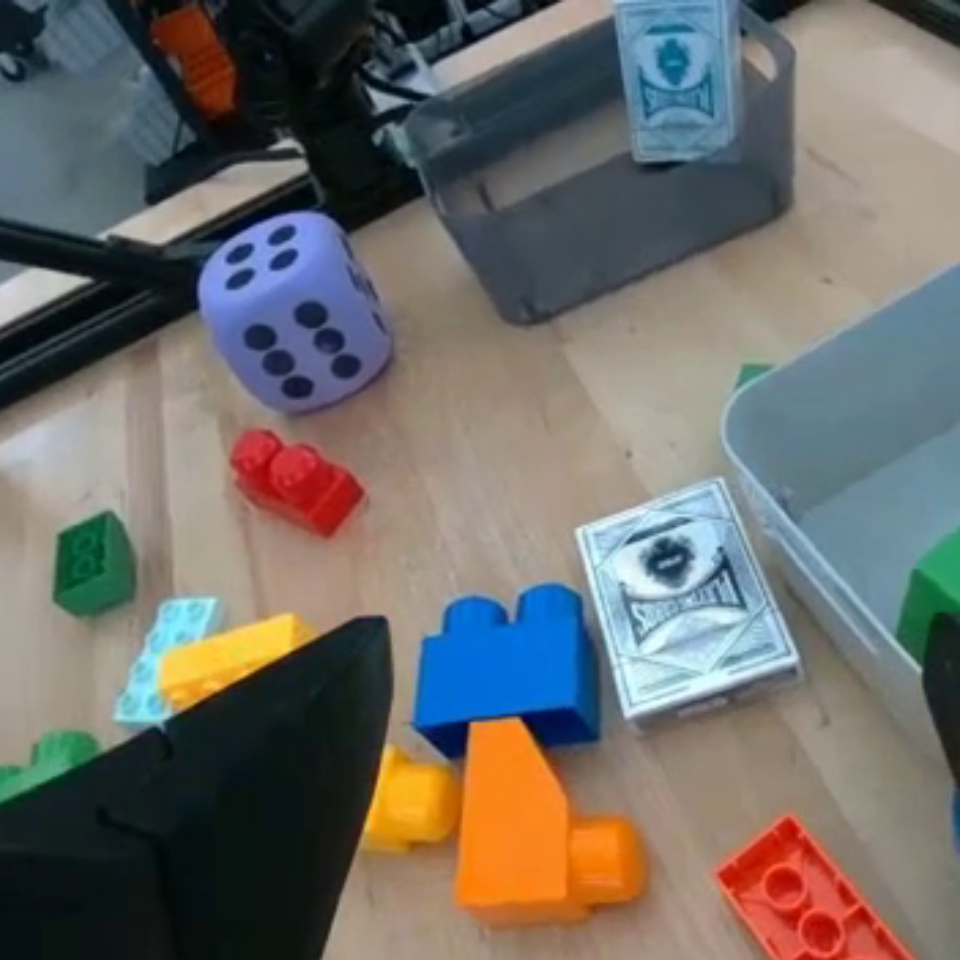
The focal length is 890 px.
Coming at the green brick at (94,551) from the side opposite the blue brick at (501,668): is that the right or left in the camera image? Left
From the viewpoint of someone looking back toward the camera, is the blue brick at (501,668) right of the green brick at (94,551)? No
